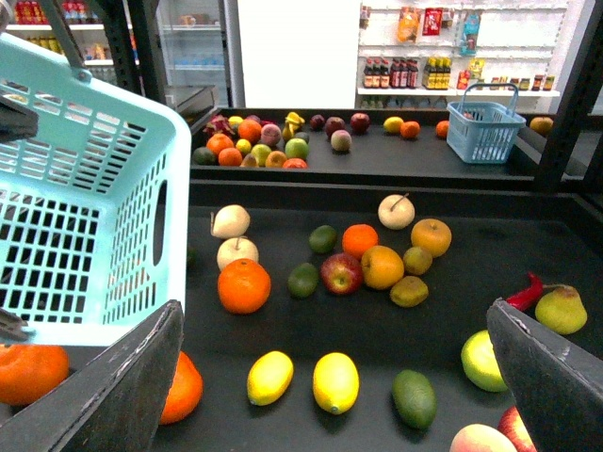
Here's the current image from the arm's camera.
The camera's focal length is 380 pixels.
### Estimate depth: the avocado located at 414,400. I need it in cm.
49.8cm.

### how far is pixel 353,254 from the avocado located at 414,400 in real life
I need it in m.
Close to 0.373m.

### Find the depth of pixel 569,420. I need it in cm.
About 7.4cm from the camera.

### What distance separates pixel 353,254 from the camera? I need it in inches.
32.5in or so.

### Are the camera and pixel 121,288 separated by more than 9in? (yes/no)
Yes.

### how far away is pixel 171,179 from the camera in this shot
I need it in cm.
Estimated at 38.9cm.

